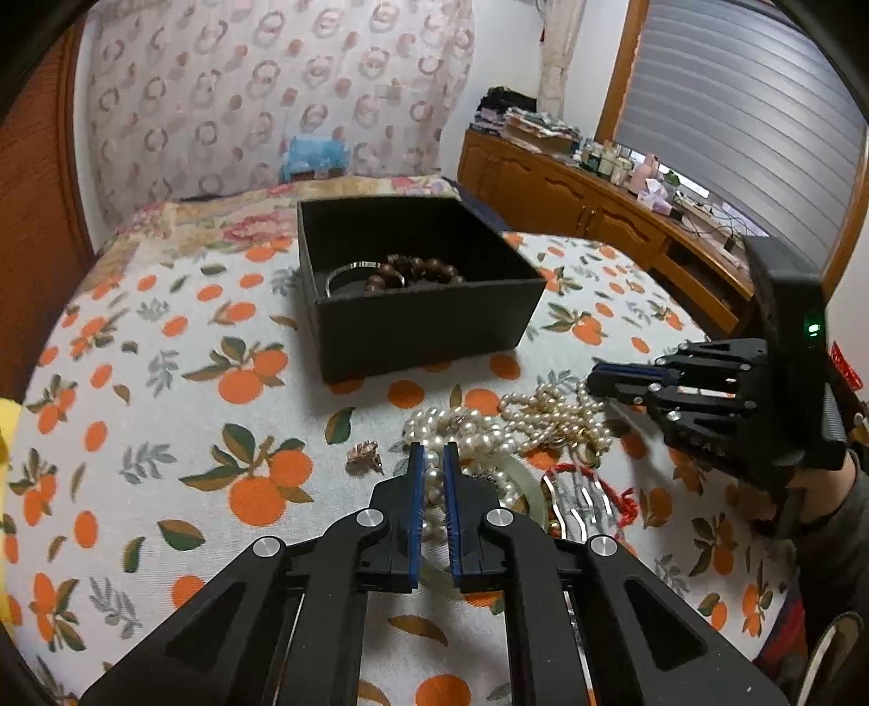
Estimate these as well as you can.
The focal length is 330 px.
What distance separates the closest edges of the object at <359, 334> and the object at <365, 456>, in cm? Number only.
4

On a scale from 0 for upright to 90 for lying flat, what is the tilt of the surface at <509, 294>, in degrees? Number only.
1

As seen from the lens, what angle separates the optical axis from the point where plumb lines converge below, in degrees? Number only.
45

